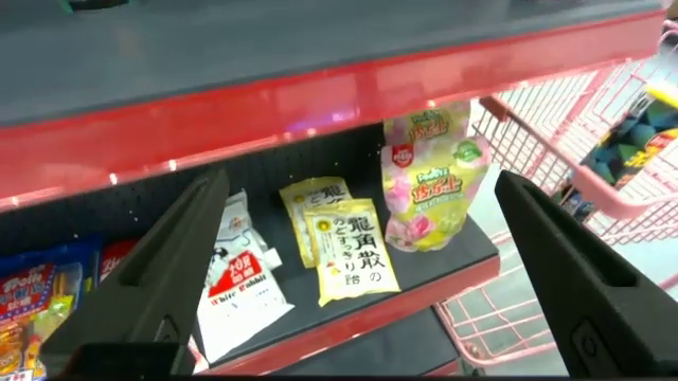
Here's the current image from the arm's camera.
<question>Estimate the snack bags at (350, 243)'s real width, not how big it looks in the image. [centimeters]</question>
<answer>12.3</answer>
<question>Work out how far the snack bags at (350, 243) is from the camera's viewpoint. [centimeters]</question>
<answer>59.5</answer>
